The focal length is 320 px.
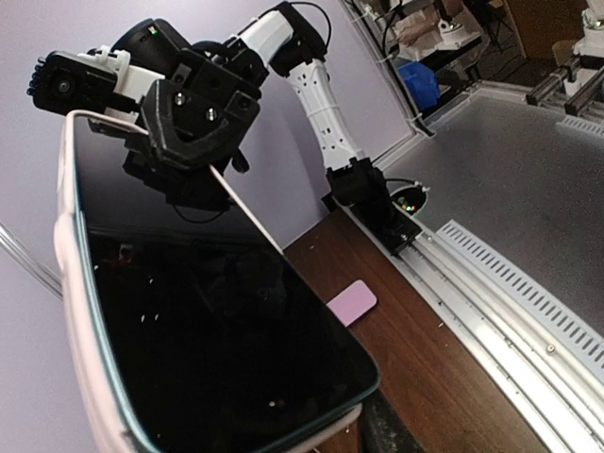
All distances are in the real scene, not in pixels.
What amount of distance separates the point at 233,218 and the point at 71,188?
2.31 inches

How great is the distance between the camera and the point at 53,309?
638 mm

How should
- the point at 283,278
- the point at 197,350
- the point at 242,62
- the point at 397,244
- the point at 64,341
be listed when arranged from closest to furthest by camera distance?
the point at 197,350 < the point at 283,278 < the point at 242,62 < the point at 397,244 < the point at 64,341

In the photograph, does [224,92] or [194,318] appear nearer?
[194,318]

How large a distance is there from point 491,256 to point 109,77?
1.593 feet

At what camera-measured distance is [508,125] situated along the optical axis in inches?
22.78

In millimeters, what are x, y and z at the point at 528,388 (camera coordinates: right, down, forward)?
(241, 168, 267)

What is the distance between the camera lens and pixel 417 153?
70.8 centimetres

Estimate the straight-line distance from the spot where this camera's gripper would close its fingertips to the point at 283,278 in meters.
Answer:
0.041

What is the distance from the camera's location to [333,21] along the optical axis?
0.595 m

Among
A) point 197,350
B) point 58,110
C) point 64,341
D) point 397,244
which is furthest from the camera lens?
point 64,341

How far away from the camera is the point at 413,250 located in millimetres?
519

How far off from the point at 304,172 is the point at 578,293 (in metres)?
0.619

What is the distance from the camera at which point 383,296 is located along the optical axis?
1.605 ft

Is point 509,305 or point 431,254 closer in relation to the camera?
point 509,305

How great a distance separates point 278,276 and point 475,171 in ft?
1.900

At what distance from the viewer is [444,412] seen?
309 millimetres

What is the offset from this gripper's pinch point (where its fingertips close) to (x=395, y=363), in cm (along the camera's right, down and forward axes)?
(11.4, 11.9, 30.2)

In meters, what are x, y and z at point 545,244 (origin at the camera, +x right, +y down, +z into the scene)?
(0.331, 0.012, 0.366)

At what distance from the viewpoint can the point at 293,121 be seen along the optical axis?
0.689m

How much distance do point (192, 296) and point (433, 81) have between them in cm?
97.8

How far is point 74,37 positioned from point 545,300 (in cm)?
95.3

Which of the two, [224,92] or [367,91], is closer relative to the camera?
[224,92]

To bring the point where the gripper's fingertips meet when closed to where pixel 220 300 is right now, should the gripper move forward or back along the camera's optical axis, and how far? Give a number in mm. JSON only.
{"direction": "back", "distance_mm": 21}

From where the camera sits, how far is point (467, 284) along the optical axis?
0.410 meters

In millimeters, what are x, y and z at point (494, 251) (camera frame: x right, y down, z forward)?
(272, 23, 416)

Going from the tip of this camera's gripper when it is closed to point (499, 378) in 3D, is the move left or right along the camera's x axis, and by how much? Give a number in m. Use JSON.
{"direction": "right", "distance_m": 0.216}
